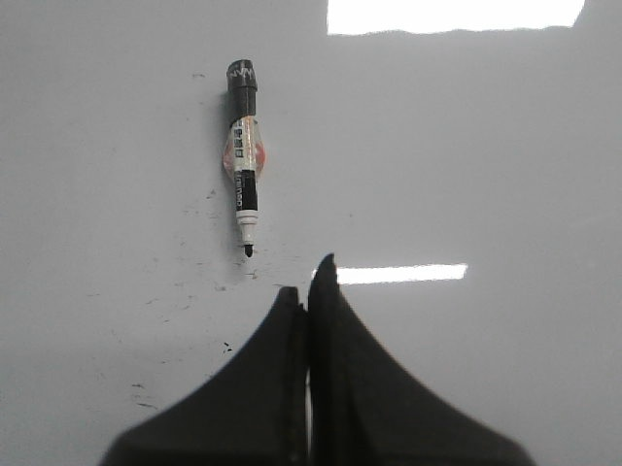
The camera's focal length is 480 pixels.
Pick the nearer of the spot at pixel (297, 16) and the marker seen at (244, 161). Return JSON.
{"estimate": "marker seen at (244, 161)"}

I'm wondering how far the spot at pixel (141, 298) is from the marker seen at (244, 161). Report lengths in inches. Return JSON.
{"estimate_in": 4.6}

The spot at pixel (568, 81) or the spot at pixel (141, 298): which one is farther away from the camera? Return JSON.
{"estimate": "spot at pixel (568, 81)"}

